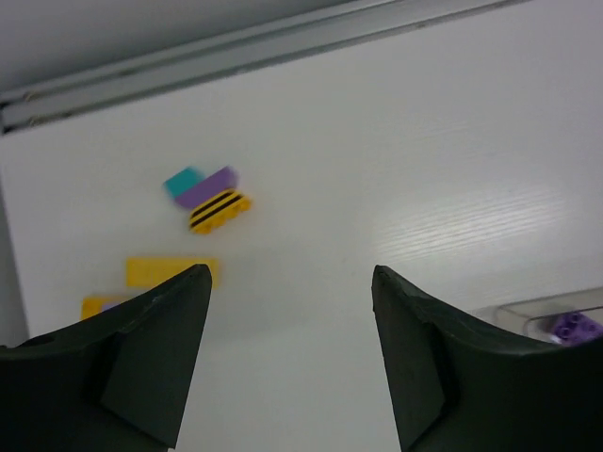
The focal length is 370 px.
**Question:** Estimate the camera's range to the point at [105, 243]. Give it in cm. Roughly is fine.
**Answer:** 39cm

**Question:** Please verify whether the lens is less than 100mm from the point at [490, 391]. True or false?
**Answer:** True

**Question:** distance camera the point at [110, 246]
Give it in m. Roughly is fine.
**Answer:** 0.39m

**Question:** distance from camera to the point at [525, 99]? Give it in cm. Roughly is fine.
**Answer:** 36cm

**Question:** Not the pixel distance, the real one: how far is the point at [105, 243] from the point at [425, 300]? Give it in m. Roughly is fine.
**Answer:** 0.38m

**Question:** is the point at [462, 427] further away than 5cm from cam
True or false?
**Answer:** True

